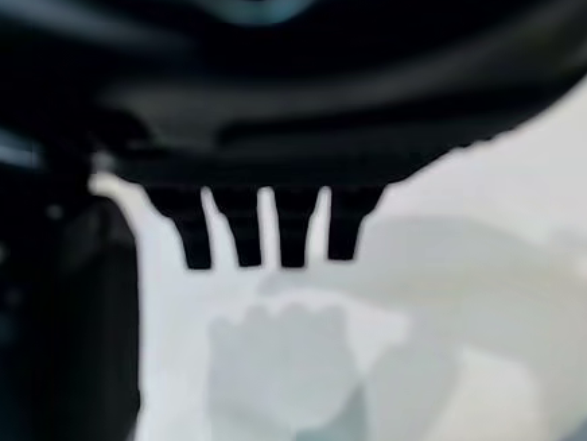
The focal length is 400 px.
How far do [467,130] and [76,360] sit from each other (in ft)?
0.263

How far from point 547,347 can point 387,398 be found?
0.095m

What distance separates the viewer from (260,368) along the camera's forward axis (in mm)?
234

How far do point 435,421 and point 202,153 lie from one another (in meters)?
0.215

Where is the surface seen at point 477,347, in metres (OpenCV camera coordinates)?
(0.104, 0.072, 0.223)

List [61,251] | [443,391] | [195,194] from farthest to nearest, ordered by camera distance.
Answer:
1. [443,391]
2. [195,194]
3. [61,251]

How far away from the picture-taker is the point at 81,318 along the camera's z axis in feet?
0.233

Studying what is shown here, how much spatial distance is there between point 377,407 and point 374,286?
69 mm

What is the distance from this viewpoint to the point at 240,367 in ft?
0.781

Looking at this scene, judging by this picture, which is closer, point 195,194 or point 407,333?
point 195,194

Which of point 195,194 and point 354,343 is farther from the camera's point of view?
point 354,343

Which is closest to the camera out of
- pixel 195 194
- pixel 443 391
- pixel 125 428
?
pixel 125 428

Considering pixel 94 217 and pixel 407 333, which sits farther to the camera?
pixel 407 333

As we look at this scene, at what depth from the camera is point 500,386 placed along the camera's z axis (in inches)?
8.68

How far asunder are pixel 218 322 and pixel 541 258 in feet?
0.641

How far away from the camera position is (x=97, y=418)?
7.7cm

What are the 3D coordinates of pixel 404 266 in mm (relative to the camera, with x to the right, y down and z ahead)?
(66, 27, 239)

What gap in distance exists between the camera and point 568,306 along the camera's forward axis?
0.740ft

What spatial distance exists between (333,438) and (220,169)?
196 mm

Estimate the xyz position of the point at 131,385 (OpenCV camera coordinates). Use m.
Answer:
(-0.037, 0.037, 0.088)

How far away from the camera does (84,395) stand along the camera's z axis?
74mm

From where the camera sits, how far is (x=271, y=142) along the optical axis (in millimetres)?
69

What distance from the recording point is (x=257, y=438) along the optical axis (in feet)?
0.718
